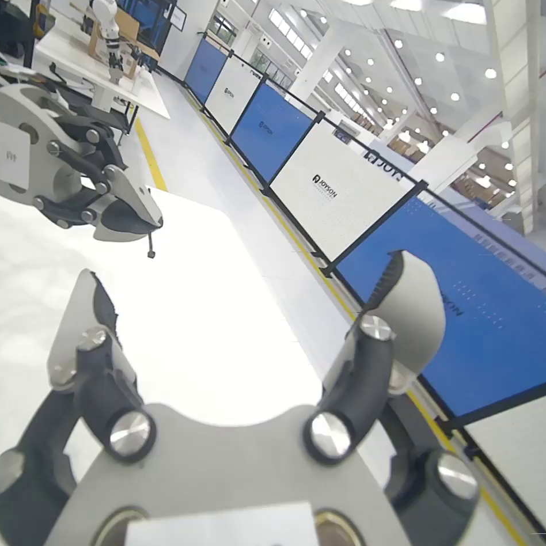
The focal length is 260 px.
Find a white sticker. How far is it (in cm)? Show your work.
Location: (10, 140)
Opposite edges: (11, 126), (11, 184)
Size in the image = 184 - 126 = 58 px
True size ≈ 4.3 cm
Depth = focal length × true size / size in the image = 260 × 4.3 / 58 = 19.3 cm
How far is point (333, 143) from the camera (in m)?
2.60
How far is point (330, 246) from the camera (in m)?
2.54
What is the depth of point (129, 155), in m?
2.05
